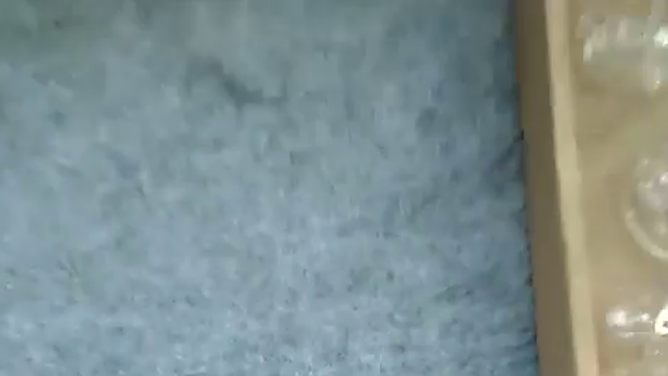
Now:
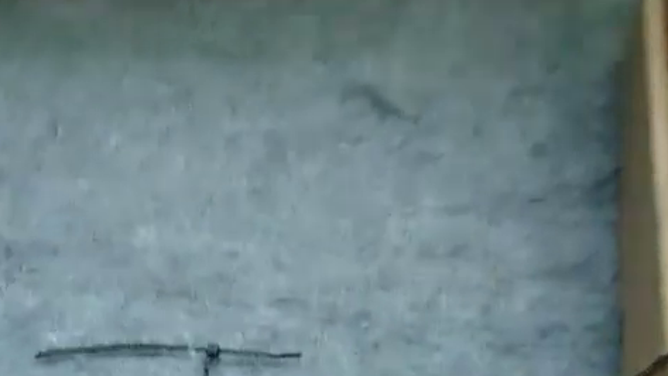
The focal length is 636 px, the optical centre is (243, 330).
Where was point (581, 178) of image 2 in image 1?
[479, 160]
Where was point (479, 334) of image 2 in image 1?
out of view
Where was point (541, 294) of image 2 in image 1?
[452, 321]
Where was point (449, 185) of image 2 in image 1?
[333, 194]
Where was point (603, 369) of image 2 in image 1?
out of view
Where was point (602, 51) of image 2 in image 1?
out of view
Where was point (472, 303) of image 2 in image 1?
[381, 341]
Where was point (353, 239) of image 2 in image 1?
[241, 284]
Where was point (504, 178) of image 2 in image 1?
[394, 174]
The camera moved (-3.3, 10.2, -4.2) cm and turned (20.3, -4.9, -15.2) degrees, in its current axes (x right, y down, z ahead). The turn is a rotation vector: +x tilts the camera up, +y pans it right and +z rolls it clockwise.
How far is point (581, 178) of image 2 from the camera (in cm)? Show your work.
In image 1: (479, 160)
Lens distortion: small
Without the rotation = (479, 160) rotated by (-20.3, 4.9, 15.2) degrees = (547, 461)
Parallax in y = 461 − 178 = 283 px
Pixels from centre = 461 − 330 = 131 px
Depth = (focal length × move down − pixels from centre × move ahead) ÷ parallax = (636 × 10.2 − 131 × (-4.2)) ÷ 283 = (6487.2 − (-550.2)) ÷ 283 = 7037.4 ÷ 283 = 24.9 cm
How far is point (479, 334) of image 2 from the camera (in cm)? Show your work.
In image 1: out of view, so can't triangulate
Estimated depth ≈ 23.3 cm
